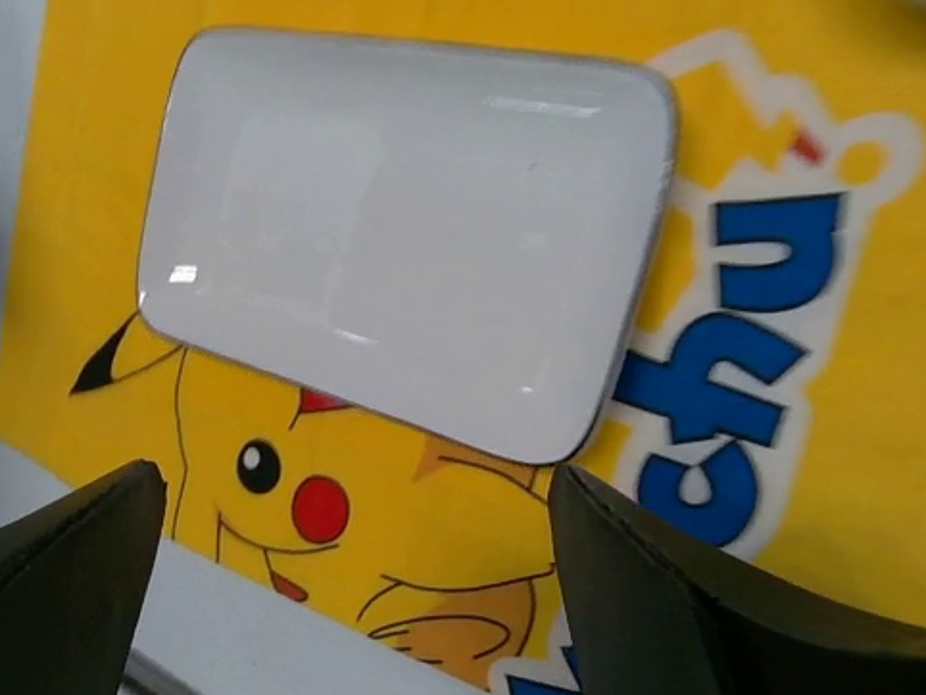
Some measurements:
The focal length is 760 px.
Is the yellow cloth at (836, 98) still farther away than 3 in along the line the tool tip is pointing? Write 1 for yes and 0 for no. 1
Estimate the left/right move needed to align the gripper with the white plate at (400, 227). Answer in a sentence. In the left-right direction, the white plate at (400, 227) is displaced from the claw by 0.4 in right.
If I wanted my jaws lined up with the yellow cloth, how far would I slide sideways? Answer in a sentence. I need to move sideways to line up with the yellow cloth, and the move is 6.5 in right.
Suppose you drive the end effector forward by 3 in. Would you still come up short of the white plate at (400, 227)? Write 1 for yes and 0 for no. 1
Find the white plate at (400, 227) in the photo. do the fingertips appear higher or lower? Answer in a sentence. The fingertips are lower in the photo.
